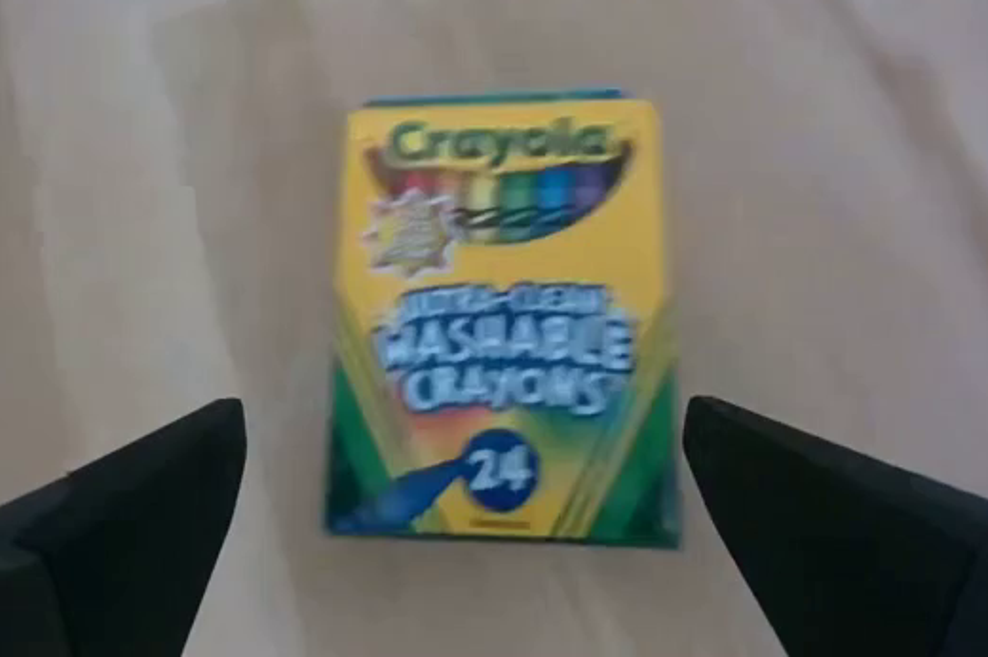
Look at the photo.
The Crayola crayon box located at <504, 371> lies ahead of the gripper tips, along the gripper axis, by 0.7in.
